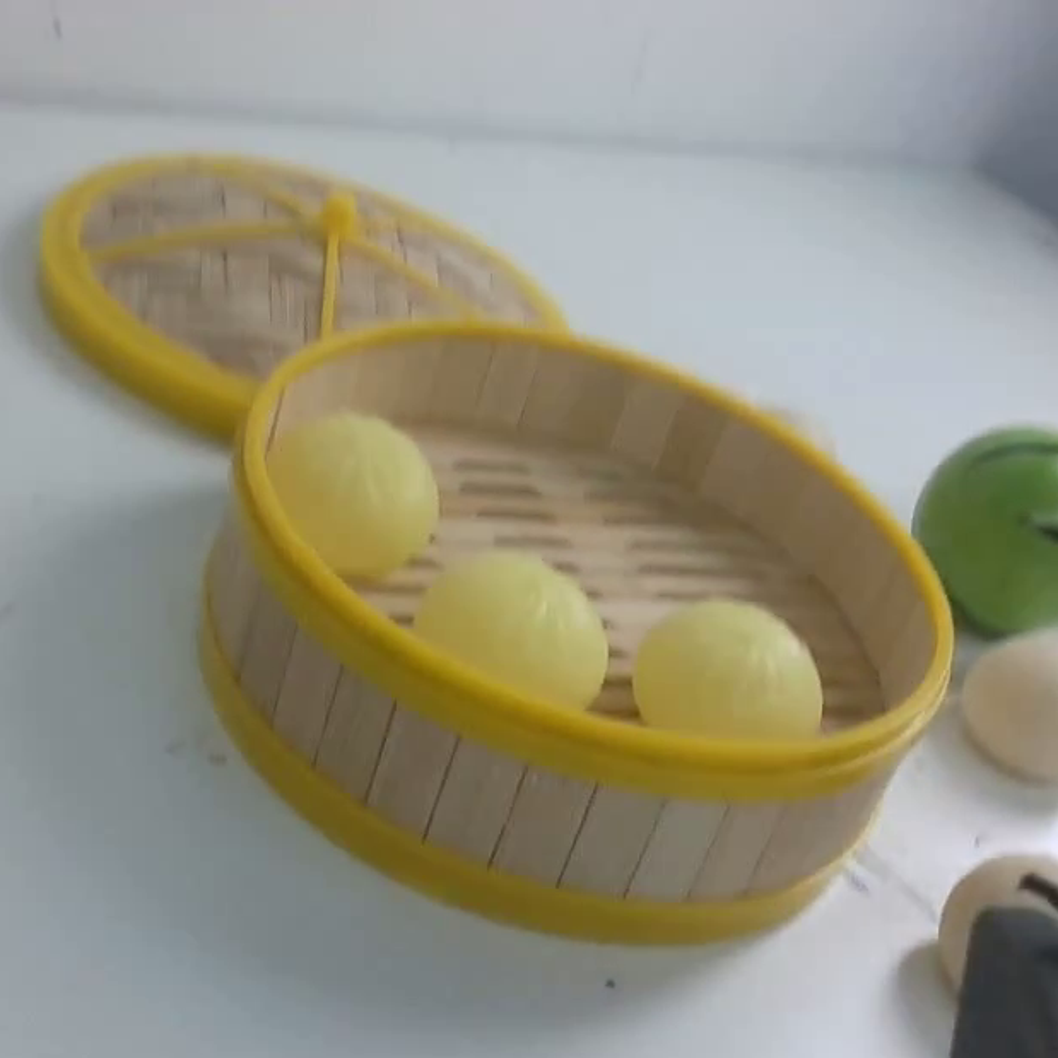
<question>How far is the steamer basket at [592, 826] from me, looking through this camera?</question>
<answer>Somewhere near 39.2 centimeters.</answer>
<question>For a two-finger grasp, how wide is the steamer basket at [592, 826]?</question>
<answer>The steamer basket at [592, 826]: about 19.4 centimeters.</answer>
